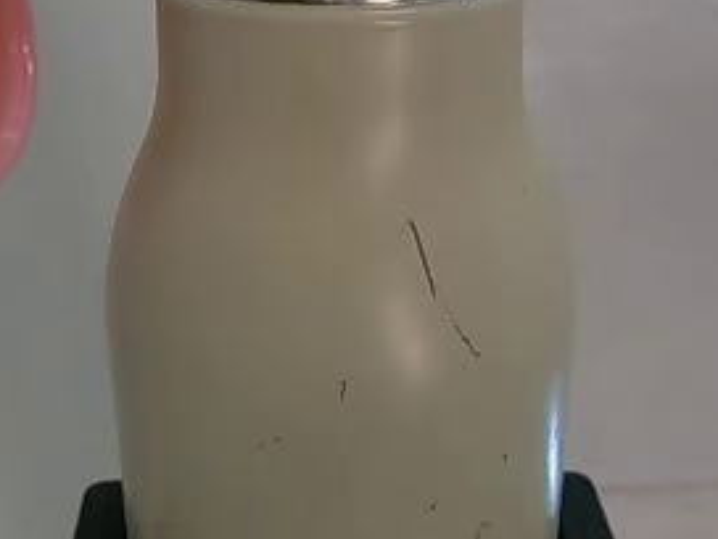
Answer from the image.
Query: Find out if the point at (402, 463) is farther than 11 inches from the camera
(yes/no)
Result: No.
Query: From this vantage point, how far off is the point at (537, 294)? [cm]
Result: 13.2 centimeters.
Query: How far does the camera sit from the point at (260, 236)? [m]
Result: 0.120 meters.
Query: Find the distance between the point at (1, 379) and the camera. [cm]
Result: 29.8 centimeters.
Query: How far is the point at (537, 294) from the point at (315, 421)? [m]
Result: 0.032 meters.
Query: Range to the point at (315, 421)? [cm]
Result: 12.6 centimeters.
